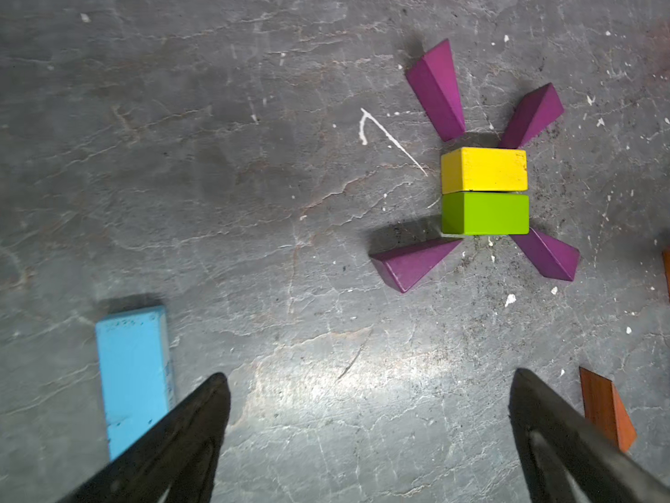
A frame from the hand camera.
By how much, and which way, is the yellow brick off to the side of the gripper? Use millimeters. Digits only. Use signs: + is right.
+76
Fingertips: closer than 80 millimeters to the green block seen at x=475, y=212? Write 1 for yes and 0 for no.
0
Give the up/down error between the gripper's forward axis and the yellow brick, measured in the wrist camera view. Use millimeters. Digits only. Positive means up.
+21
